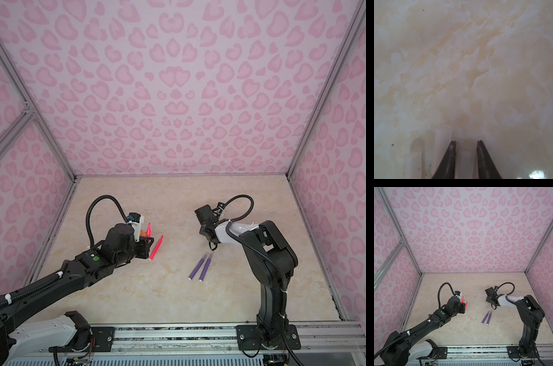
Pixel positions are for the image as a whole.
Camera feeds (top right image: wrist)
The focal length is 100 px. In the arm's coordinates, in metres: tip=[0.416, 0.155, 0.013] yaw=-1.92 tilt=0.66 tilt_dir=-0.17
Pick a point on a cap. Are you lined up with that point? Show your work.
Cap: at (465, 161)
Spot straight below the gripper: (465, 145)
Error right in the image: about 0.001 m
Error up in the image: about -0.014 m
Image right, in the arm's axes = (cos(yaw), sin(yaw)) = (cos(-1.92), sin(-1.92)) = (-0.342, -0.940)
Image up, in the arm's axes = (-sin(yaw), cos(yaw)) = (0.940, -0.342)
Move = error right * image right + error up * image up = 0.001 * (-0.342, -0.940) + (-0.014) * (0.940, -0.342) = (-0.014, 0.004) m
Target = tip + move = (0.416, 0.155) + (-0.014, 0.004) = (0.402, 0.159) m
Length of the move = sqrt((-0.014)^2 + 0.004^2) = 0.015 m
Lined up (within 0.02 m)? 0.015 < 0.02, so yes
